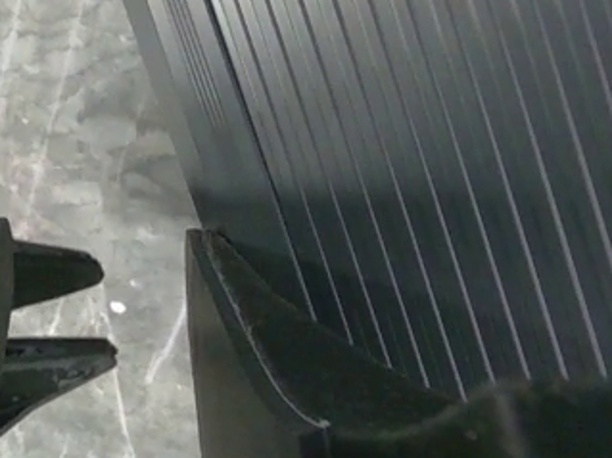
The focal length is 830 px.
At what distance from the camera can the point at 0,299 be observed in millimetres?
128

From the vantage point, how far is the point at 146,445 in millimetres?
348

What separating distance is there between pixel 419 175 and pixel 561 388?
112mm

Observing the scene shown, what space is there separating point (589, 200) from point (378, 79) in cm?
3.7

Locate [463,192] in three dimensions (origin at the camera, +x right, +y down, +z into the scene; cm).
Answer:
(2.5, -0.6, 14.6)

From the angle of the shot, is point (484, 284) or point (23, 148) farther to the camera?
point (23, 148)

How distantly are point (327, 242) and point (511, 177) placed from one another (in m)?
0.034

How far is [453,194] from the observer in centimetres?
14.6

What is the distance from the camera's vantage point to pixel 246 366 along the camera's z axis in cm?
8.6

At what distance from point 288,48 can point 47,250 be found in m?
0.124

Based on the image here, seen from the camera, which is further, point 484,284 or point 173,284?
point 173,284

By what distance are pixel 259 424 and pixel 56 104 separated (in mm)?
252

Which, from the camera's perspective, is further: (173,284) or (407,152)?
(173,284)

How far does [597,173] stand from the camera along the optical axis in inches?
5.42

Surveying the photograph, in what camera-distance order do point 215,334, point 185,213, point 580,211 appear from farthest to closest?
point 185,213 → point 580,211 → point 215,334

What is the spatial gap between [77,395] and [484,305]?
0.254 meters

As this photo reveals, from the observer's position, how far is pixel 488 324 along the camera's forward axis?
14.7 cm

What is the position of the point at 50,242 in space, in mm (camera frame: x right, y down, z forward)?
(-104, 6, 330)

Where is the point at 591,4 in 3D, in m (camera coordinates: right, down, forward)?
(0.041, -0.033, 0.130)

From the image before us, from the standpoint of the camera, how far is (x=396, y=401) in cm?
7.9

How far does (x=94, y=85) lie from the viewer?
28.8cm

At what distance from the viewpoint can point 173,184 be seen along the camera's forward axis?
0.288 metres

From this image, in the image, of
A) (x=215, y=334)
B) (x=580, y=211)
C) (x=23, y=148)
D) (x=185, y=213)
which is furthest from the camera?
(x=23, y=148)
